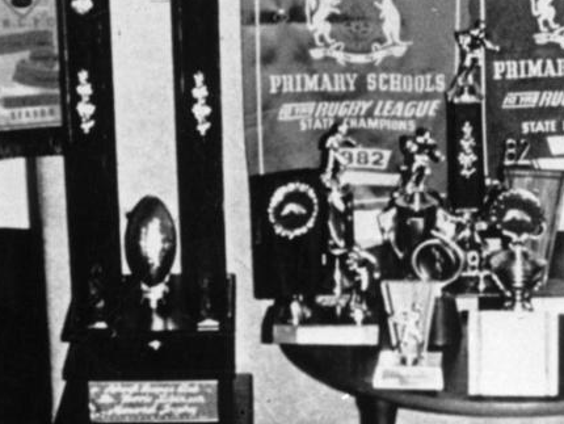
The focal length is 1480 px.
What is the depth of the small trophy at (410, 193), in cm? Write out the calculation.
Endpoints: (426, 129), (394, 277)
Real size ≈ 26.0 cm
Apparent size = √((426 − 394)² + (277 − 129)²) = 151 px
Depth = focal length × real size ÷ apparent size = 1480 × 26.0 ÷ 151 = 254.8 cm
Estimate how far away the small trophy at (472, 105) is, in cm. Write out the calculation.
Endpoints: (476, 23), (461, 212)
Real size ≈ 34.8 cm
Apparent size = √((476 − 461)² + (212 − 23)²) = 190 px
Depth = focal length × real size ÷ apparent size = 1480 × 34.8 ÷ 190 = 271.1 cm
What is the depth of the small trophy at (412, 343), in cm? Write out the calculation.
Endpoints: (411, 280), (407, 391)
Real size ≈ 18.4 cm
Apparent size = √((411 − 407)² + (391 − 280)²) = 111 px
Depth = focal length × real size ÷ apparent size = 1480 × 18.4 ÷ 111 = 245.3 cm
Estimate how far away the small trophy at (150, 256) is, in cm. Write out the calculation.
Endpoints: (150, 195), (150, 332)
Real size ≈ 23.7 cm
Apparent size = 332 − 195 = 137 px
Depth = focal length × real size ÷ apparent size = 1480 × 23.7 ÷ 137 = 256.0 cm
